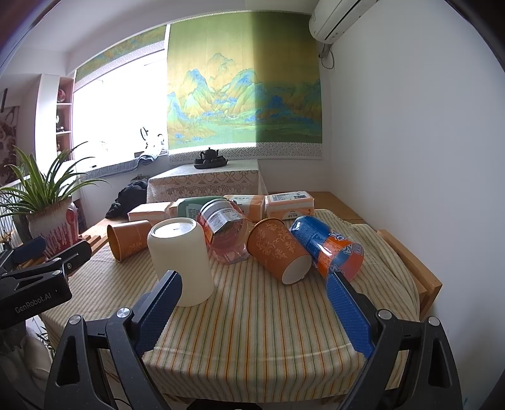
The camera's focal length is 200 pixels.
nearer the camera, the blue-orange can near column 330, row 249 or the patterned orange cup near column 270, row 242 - the blue-orange can
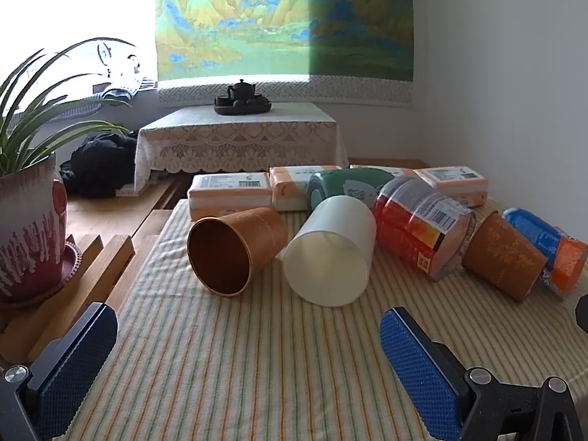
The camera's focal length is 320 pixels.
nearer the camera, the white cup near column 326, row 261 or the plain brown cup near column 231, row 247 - the white cup
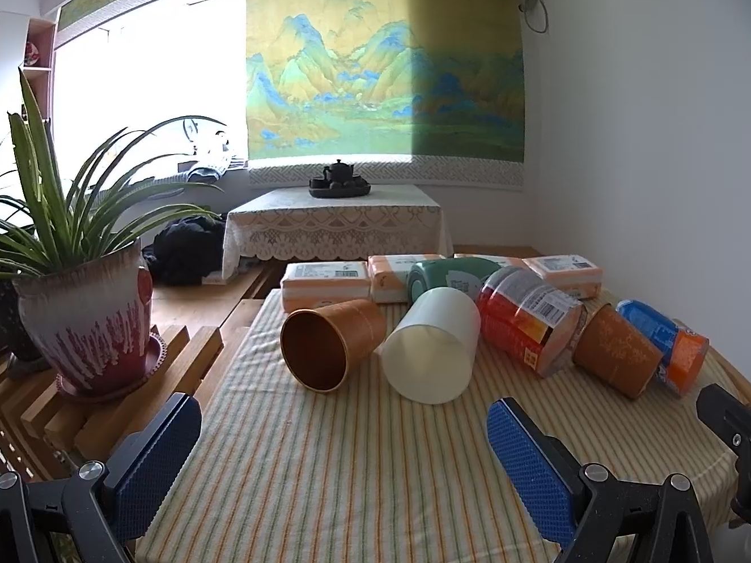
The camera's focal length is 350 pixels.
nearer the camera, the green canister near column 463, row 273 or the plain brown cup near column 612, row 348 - the plain brown cup
